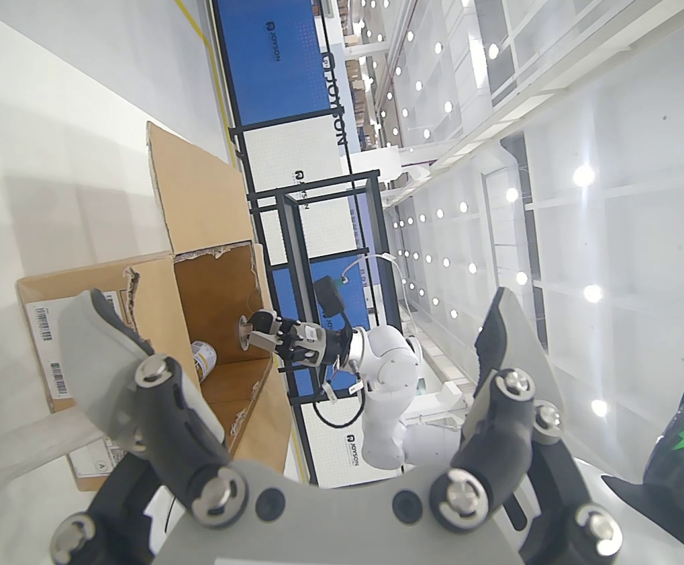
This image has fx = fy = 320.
Q1. Could you check if the box at column 197, row 239 is closer to the camera than 50 cm?
A1. Yep

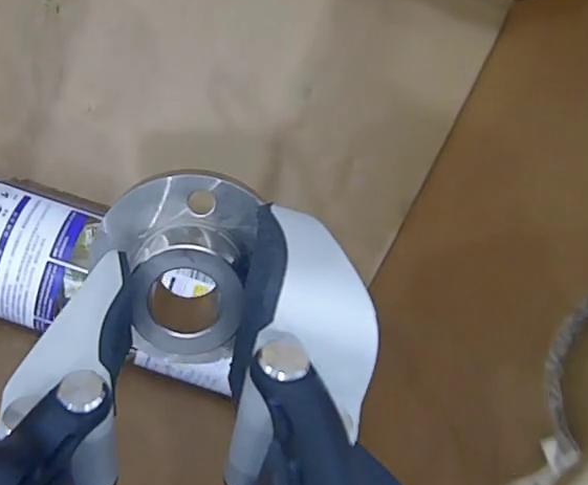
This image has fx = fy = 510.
Q2. Could you check if the spray can at column 3, row 249 is closer to the camera than 8.7 cm?
A2. Nope

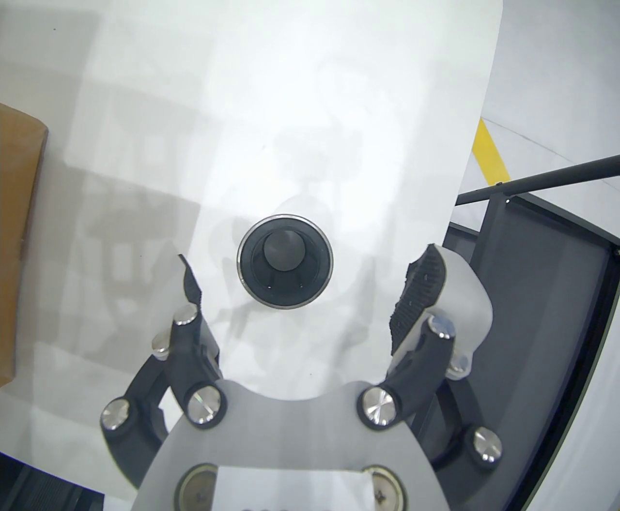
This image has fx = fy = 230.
Q3. Could you check if the counter at column 290, row 121 is closer to the camera than 30 cm?
A3. Yep

